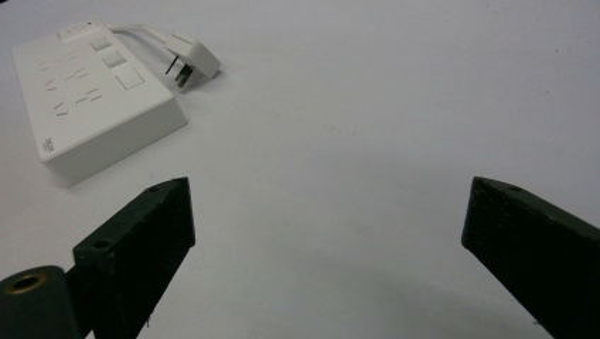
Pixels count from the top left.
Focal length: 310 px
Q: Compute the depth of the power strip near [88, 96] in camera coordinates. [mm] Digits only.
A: 215
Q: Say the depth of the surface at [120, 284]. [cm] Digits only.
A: 6.0
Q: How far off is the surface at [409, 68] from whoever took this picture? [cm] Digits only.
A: 23.4
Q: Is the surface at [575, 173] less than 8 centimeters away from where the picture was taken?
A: No.
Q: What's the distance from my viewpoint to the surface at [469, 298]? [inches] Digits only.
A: 4.7
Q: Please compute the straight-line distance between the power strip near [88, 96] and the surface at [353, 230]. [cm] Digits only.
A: 20.4
